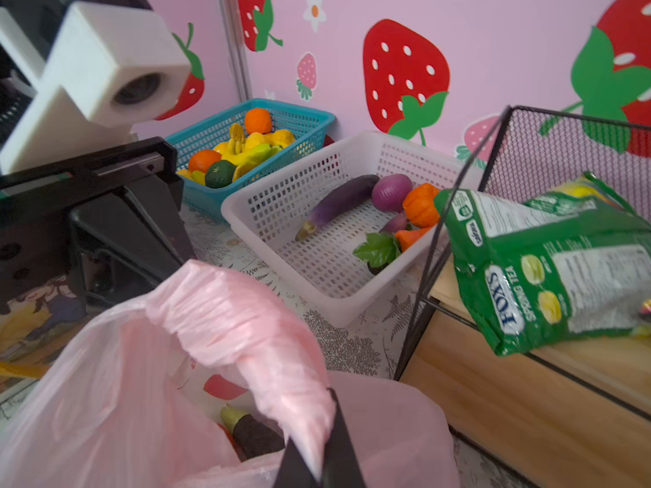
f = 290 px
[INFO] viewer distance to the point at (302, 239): 0.509 metres
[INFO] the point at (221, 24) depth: 0.718 metres
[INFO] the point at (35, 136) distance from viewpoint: 0.108 metres
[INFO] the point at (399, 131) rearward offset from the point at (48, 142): 0.438 metres
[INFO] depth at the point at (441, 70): 0.453 metres
